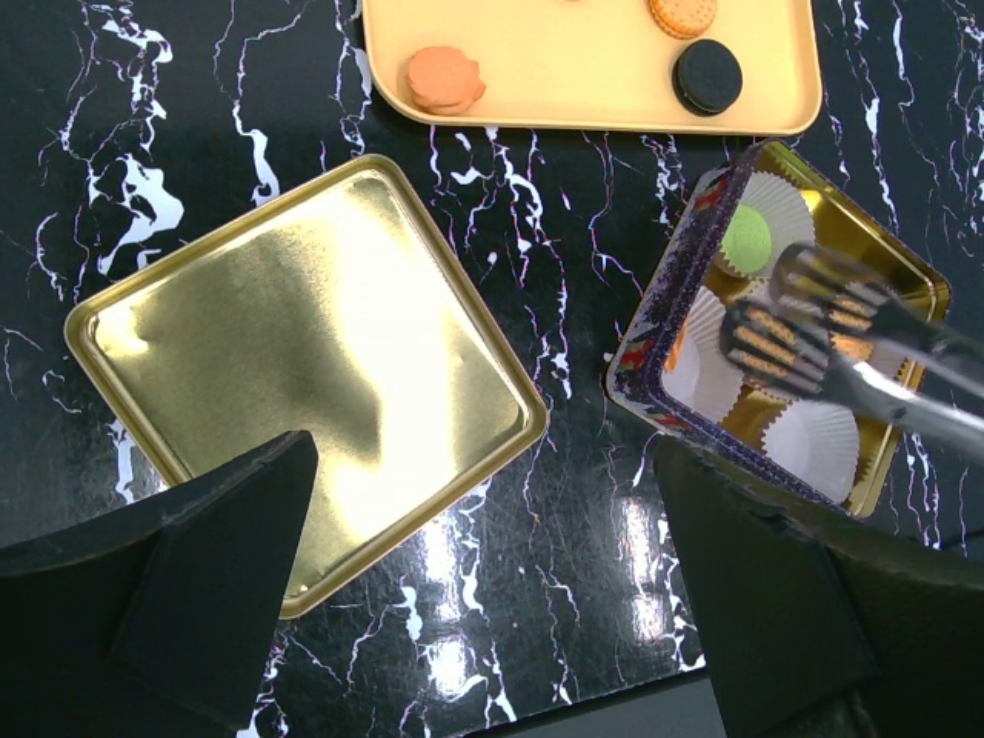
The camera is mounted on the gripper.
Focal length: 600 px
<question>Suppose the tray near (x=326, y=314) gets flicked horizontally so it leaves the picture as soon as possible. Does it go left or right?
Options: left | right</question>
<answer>left</answer>
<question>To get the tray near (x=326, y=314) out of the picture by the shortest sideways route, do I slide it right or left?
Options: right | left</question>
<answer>left</answer>
